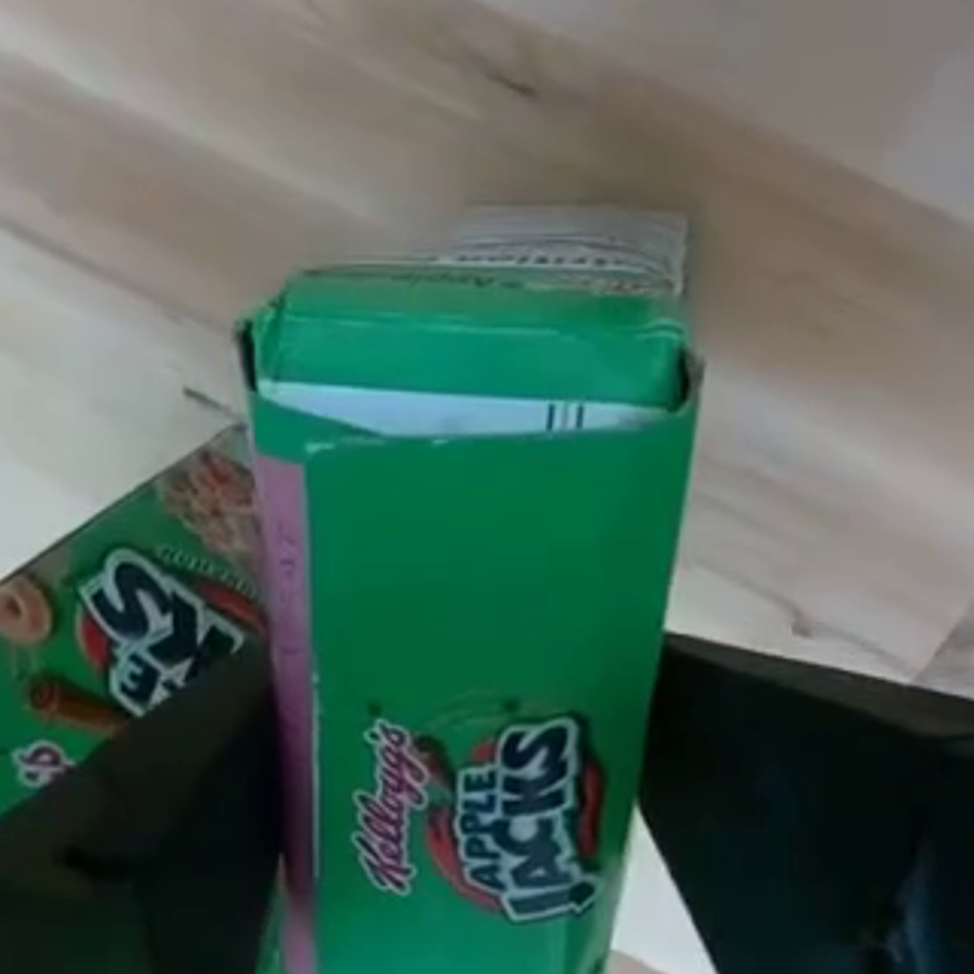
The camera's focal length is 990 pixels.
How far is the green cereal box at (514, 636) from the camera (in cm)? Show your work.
Actual span ≈ 3.1 cm
Edge pixels: (274, 641), (662, 634)
Span in the image = √((662 - 274)² + (641 - 634)²) = 388 px
Distance = focal length × actual span / span in the image = 990 × 3.1 / 388 = 7.9 cm
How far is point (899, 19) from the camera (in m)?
0.157
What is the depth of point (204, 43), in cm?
19.2
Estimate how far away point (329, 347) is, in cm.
7.3
